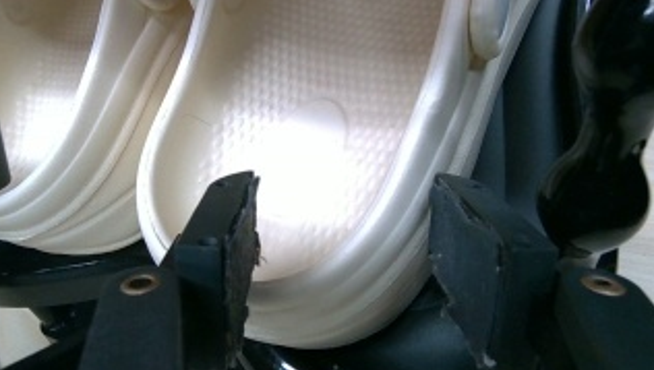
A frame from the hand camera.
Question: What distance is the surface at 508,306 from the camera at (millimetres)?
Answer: Somewhere near 71 mm.

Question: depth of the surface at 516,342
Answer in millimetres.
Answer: It's about 73 mm away.

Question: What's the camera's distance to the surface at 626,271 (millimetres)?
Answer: I'd say 267 mm.

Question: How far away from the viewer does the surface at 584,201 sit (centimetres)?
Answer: Depth: 7.5 cm.

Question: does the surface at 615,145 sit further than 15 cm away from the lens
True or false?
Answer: False

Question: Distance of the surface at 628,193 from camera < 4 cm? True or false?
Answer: False

